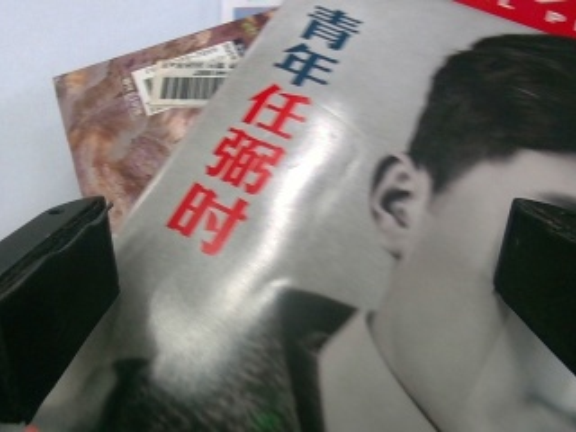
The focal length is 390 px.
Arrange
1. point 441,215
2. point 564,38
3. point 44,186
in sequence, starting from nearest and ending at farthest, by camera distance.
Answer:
1. point 441,215
2. point 564,38
3. point 44,186

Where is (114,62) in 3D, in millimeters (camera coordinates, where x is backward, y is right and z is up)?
(-132, -59, 53)

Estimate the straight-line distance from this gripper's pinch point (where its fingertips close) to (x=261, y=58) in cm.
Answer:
5.9

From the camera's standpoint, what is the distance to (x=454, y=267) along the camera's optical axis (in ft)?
0.30

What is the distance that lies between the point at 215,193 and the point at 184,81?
0.148 feet

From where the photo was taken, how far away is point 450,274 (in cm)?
9.0

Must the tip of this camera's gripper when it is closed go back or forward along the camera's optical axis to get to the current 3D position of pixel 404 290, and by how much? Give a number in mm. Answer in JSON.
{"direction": "back", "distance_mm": 23}

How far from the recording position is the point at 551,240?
0.07m

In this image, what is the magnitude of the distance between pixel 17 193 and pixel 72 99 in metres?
0.05

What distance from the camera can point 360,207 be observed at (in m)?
0.09

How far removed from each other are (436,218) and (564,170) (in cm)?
3.6

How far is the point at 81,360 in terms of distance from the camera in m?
0.08

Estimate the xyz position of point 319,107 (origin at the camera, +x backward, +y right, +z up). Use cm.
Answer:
(-10.4, 0.8, 2.9)

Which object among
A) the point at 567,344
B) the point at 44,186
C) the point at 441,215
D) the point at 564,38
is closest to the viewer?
the point at 567,344

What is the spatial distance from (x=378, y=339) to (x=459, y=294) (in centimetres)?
2.1

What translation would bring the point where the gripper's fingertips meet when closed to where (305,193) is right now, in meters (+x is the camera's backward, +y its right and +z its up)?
(0.017, -0.003, 0.007)

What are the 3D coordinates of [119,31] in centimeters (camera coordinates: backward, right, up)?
(-17.9, -7.8, 8.6)

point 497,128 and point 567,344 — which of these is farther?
point 497,128

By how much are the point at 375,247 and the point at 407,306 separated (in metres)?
0.01

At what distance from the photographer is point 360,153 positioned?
0.10m

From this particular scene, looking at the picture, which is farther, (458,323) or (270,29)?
(270,29)

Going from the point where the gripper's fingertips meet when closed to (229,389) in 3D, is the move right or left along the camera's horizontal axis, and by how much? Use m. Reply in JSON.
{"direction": "left", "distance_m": 0.020}

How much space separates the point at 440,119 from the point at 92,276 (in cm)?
9.2

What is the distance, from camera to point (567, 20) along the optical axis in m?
0.12

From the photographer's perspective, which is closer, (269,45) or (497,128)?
(497,128)

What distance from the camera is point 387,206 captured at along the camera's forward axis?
95 millimetres

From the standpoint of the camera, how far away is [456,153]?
100 millimetres
